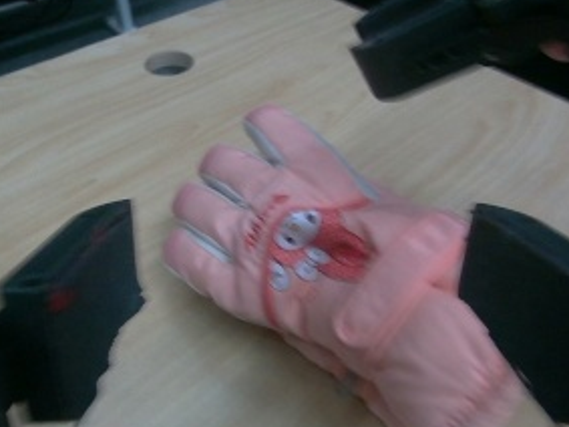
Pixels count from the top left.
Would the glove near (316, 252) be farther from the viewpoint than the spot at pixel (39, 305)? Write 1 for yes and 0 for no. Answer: 1
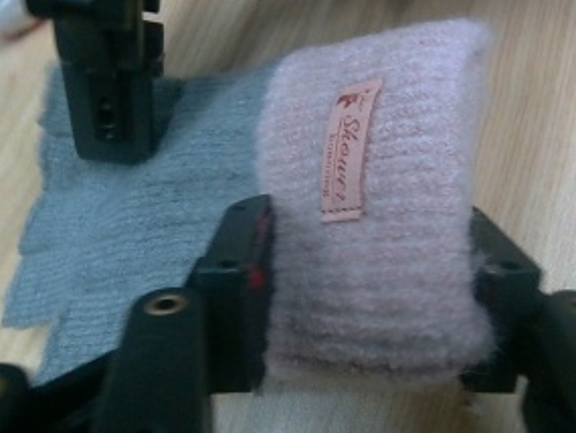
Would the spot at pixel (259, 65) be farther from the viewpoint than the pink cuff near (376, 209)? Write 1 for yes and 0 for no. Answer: 1
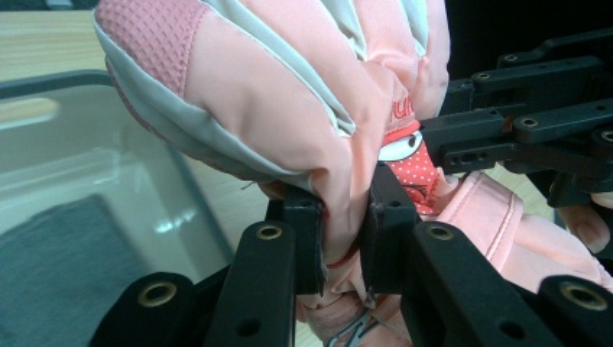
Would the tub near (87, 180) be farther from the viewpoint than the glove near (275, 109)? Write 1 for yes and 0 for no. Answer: 1
